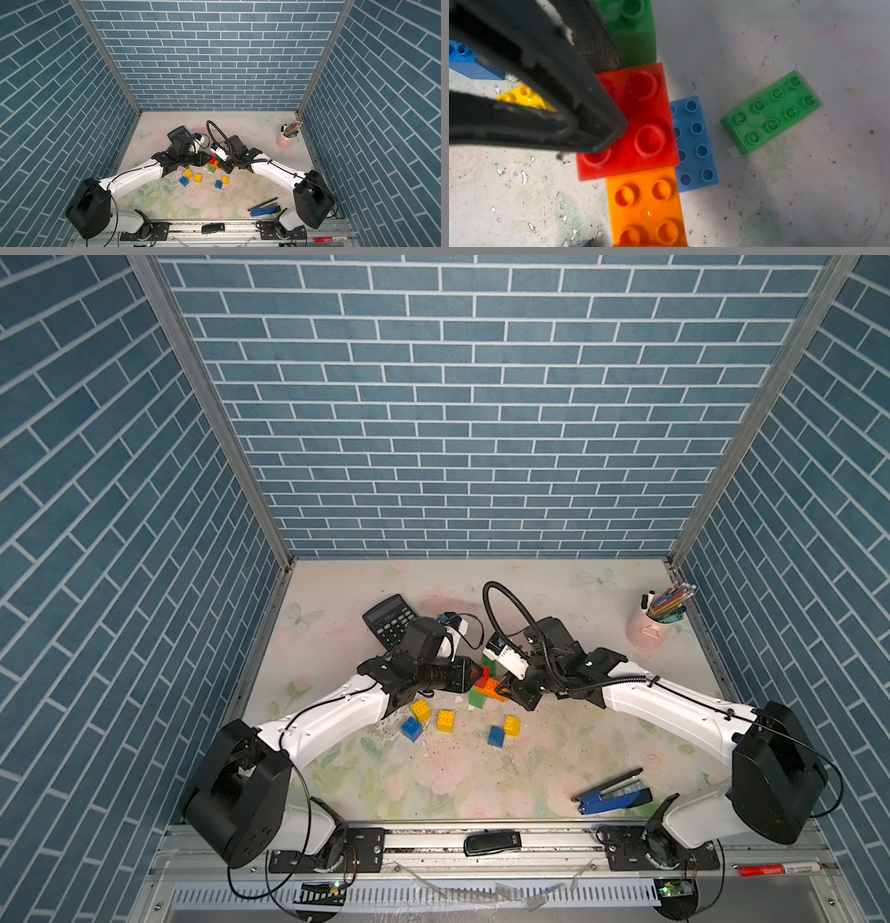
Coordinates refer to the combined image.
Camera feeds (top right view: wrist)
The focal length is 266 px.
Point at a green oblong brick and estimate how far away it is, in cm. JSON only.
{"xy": [771, 110], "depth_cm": 20.1}
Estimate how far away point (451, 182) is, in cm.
22.5
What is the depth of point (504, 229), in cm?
21.4
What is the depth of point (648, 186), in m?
0.10
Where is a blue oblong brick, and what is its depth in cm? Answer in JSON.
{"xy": [694, 142], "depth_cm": 20.0}
